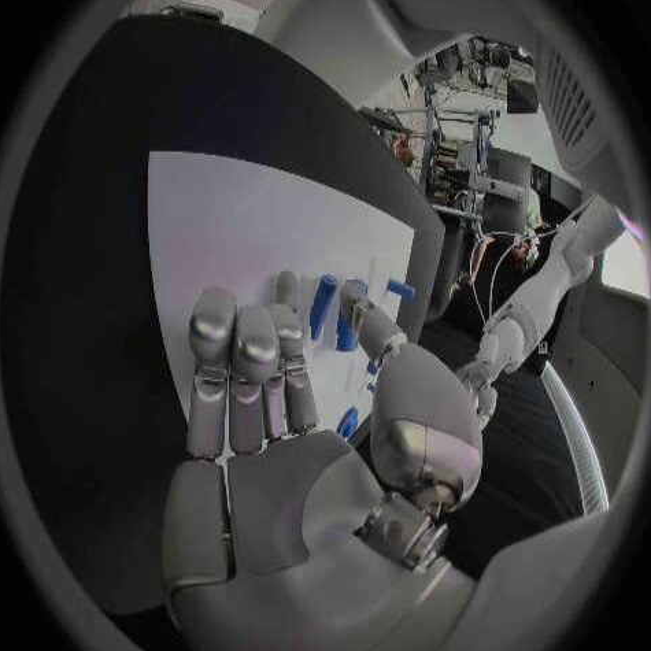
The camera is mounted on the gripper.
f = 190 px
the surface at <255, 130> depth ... 0.088 meters.
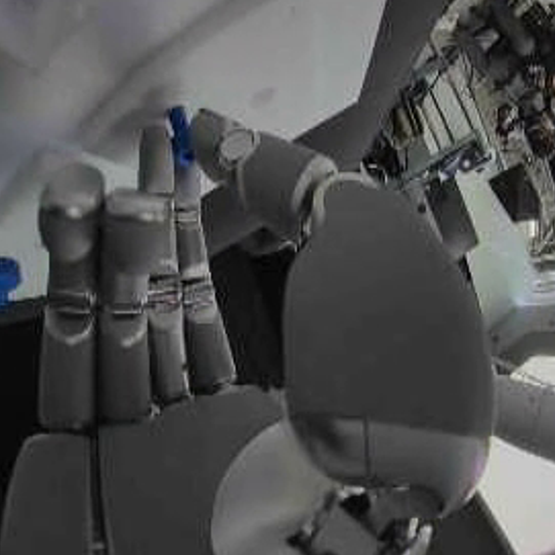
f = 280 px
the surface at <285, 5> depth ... 0.086 meters.
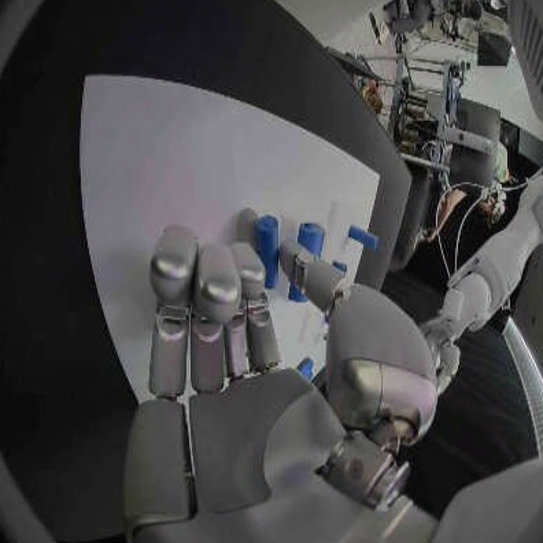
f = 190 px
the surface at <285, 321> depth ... 0.227 meters.
